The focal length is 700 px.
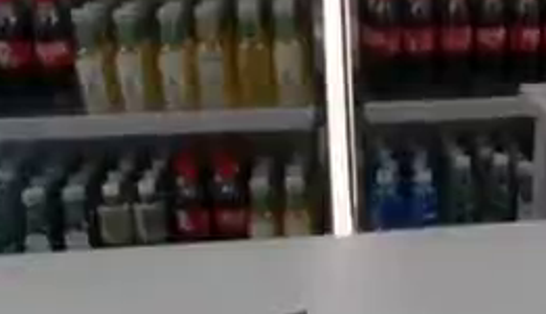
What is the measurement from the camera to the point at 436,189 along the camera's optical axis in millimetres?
1433

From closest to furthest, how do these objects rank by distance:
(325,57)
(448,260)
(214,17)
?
(448,260), (325,57), (214,17)

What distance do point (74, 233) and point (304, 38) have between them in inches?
23.50

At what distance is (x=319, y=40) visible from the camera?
1234 millimetres

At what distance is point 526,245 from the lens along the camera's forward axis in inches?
23.38

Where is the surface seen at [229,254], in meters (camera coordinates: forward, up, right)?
(0.631, -0.086, -0.035)

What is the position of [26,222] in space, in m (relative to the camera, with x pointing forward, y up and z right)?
(1.509, -0.132, -0.473)

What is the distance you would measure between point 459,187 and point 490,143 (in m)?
0.203

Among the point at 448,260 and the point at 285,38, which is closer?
the point at 448,260

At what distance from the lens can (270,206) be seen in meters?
1.441

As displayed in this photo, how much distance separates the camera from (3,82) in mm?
1426

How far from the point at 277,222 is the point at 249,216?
5.6cm

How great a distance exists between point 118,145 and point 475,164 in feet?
2.626

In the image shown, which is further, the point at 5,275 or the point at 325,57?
the point at 325,57

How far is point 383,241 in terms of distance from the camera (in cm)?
63.1

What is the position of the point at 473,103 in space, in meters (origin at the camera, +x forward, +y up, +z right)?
(1.340, 0.108, 0.399)

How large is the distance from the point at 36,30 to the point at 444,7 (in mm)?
755

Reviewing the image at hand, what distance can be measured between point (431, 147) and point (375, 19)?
355mm

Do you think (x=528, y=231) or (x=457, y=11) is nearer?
(x=528, y=231)

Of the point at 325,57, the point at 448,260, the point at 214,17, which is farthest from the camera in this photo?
the point at 214,17

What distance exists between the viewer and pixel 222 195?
4.698ft

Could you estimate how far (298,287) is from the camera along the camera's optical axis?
0.565m

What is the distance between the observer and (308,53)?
4.483 feet
